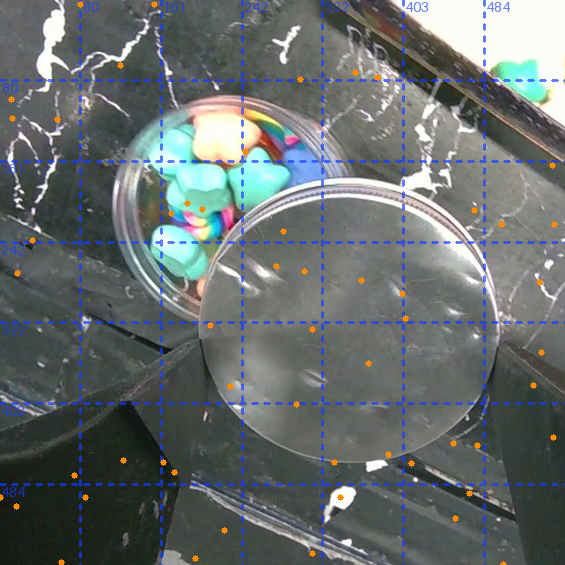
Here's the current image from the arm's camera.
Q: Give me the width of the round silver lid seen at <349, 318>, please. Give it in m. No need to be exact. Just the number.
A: 0.08
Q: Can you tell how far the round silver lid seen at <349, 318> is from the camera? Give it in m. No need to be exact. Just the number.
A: 0.14
